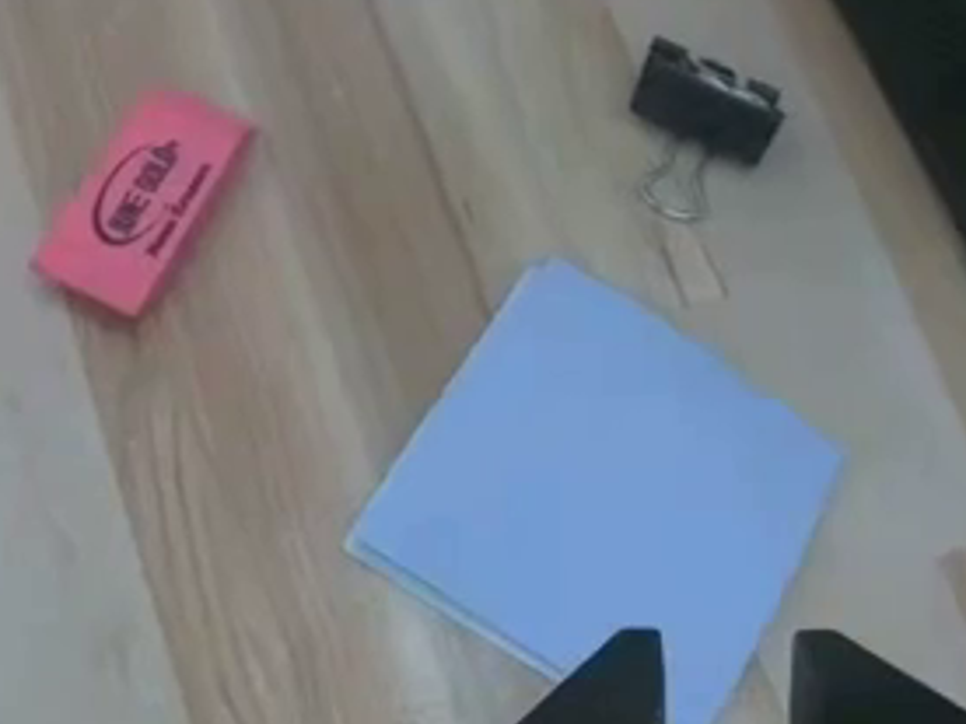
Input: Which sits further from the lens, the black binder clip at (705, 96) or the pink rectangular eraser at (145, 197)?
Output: The black binder clip, by depth.
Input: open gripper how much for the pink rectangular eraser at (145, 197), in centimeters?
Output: Around 2.0 centimeters across.
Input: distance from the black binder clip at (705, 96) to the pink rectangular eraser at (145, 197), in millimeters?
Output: 119 millimeters
